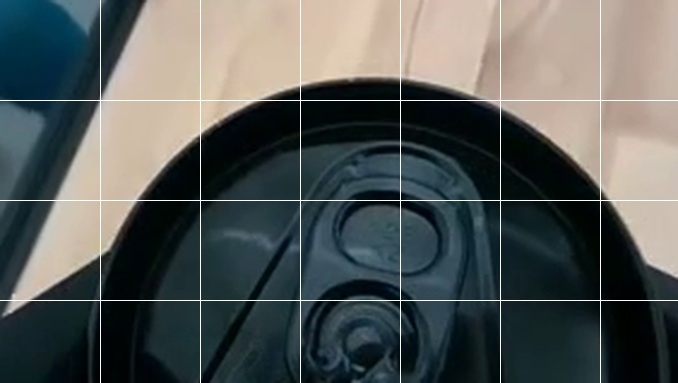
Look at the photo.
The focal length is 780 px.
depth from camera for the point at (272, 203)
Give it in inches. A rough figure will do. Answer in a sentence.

I'd estimate 3in.

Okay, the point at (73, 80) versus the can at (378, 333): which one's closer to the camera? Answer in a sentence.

The closer one is the can at (378, 333).

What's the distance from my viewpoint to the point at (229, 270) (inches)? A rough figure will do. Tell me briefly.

Estimated at 3in.

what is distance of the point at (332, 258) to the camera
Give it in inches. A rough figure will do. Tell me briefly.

About 3in from the camera.

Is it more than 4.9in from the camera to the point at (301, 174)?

no

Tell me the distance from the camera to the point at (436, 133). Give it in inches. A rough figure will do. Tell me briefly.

About 3in.

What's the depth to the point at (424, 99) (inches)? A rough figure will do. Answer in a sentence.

I'd say 3in.

